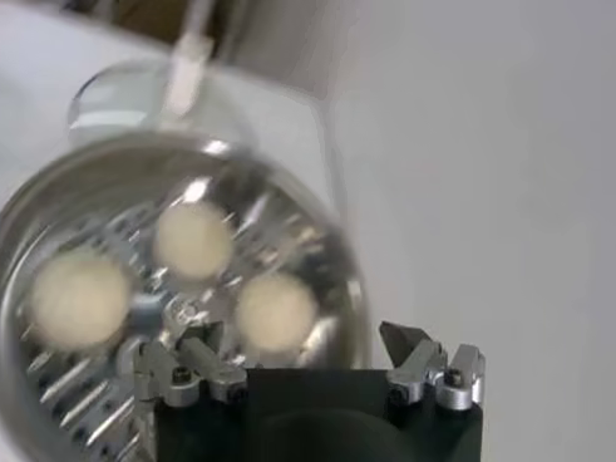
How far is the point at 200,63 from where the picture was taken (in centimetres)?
59.9

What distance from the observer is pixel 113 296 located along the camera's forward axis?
1.081ft

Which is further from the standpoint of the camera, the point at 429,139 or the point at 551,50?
the point at 429,139

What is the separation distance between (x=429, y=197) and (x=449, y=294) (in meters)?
0.143

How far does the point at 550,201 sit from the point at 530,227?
0.033 m

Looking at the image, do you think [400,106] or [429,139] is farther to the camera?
[400,106]

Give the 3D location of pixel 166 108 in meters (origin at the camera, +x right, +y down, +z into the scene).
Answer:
(-0.220, -0.189, 0.622)

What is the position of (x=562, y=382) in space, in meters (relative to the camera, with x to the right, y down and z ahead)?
(0.233, 0.139, 0.387)

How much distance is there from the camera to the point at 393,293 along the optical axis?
61.9 centimetres

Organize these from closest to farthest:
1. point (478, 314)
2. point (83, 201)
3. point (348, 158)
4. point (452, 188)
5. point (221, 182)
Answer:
1. point (83, 201)
2. point (221, 182)
3. point (478, 314)
4. point (452, 188)
5. point (348, 158)

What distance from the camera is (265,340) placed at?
1.192ft

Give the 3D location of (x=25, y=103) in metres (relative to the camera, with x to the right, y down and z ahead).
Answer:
(-0.377, -0.170, 0.524)

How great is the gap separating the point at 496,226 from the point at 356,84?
47.8 cm

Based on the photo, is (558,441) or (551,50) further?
(551,50)

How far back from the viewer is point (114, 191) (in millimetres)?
376

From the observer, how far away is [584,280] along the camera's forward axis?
386 millimetres

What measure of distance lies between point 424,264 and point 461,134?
0.180 metres

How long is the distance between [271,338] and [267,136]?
0.421 metres

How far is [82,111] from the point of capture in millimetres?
556

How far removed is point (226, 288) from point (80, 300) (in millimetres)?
131

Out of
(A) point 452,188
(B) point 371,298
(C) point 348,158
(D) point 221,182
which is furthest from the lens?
(C) point 348,158

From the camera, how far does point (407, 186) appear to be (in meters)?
0.643

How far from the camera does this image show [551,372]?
39.8cm
